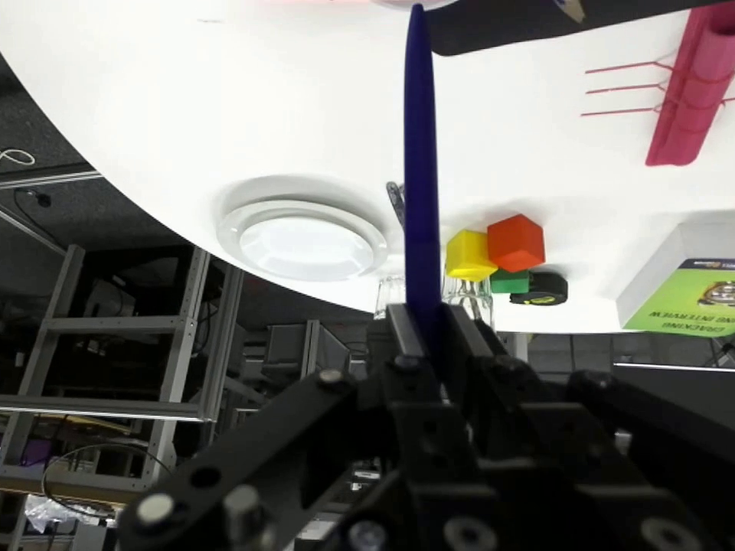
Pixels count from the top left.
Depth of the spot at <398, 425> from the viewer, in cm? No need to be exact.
I'd estimate 10cm.

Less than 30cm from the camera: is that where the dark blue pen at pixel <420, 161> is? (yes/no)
Yes.

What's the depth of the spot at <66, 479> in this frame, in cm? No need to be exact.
That's 200cm.

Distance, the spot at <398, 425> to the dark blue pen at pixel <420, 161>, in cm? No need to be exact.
Close to 10cm.

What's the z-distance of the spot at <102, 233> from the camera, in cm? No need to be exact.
About 235cm from the camera.

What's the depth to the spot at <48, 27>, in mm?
Approximately 461mm.

